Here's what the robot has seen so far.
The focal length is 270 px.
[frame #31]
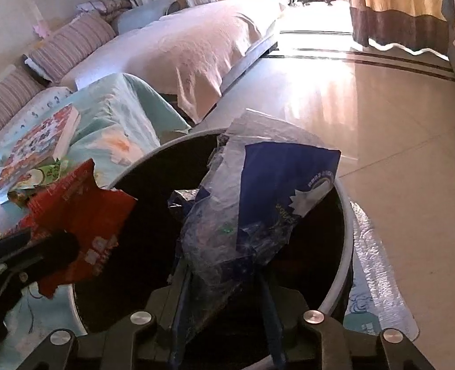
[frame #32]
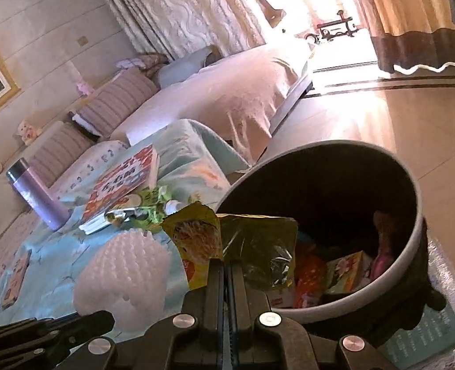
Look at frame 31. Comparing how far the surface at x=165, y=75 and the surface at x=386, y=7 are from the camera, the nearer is the surface at x=165, y=75.
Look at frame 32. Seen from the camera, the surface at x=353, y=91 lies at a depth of 1436 mm.
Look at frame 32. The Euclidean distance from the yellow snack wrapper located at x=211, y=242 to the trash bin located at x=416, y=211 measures 150 mm.
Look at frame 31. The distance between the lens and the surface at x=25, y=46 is 1602 mm.
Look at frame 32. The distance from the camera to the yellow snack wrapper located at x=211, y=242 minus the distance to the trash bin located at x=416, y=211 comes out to -36 mm.
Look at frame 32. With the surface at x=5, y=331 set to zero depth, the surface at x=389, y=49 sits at 1185 mm.
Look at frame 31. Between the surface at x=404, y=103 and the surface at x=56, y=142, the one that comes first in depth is the surface at x=56, y=142.
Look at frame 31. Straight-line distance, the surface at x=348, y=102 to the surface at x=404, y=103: 252 mm.
